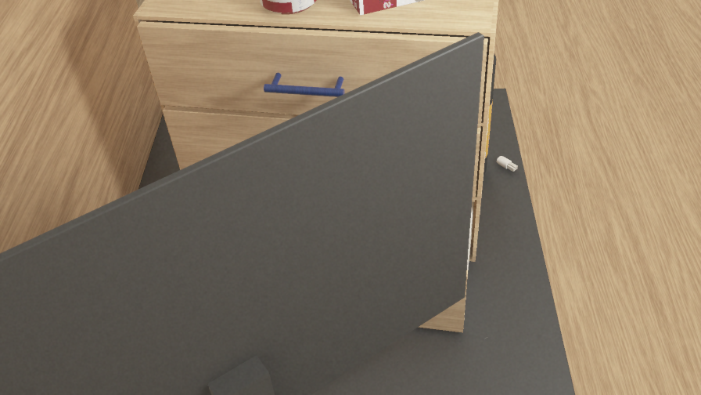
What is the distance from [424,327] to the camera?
1.064 meters

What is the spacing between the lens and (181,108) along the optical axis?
3.420 ft

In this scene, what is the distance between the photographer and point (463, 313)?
1.024m

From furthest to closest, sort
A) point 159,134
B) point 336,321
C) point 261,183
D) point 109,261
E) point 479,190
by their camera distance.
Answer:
point 159,134 → point 479,190 → point 336,321 → point 261,183 → point 109,261

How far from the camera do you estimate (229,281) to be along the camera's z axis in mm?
643

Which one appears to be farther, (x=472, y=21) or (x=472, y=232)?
(x=472, y=232)

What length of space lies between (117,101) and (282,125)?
77.1 cm

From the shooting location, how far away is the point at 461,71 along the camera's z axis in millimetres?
666

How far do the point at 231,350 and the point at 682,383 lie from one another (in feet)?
5.495

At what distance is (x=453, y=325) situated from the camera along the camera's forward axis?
104.8 centimetres

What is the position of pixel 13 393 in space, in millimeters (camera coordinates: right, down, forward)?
(-264, 154, 570)

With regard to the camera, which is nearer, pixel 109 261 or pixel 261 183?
pixel 109 261

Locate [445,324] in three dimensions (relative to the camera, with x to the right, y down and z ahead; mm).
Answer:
(138, 184, 1050)

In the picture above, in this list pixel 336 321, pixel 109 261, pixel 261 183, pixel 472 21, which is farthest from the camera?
pixel 472 21

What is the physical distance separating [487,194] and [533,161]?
1459 mm

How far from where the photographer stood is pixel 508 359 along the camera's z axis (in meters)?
1.027

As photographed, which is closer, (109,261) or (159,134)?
(109,261)

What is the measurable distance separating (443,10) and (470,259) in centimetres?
42.1

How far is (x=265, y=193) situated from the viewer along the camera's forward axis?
607 mm

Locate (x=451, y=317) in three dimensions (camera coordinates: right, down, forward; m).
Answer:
(0.144, 0.170, 1.034)

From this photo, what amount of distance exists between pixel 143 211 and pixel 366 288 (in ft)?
0.997

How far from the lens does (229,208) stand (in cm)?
59.2

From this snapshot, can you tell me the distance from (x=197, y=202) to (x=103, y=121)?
70.1 centimetres
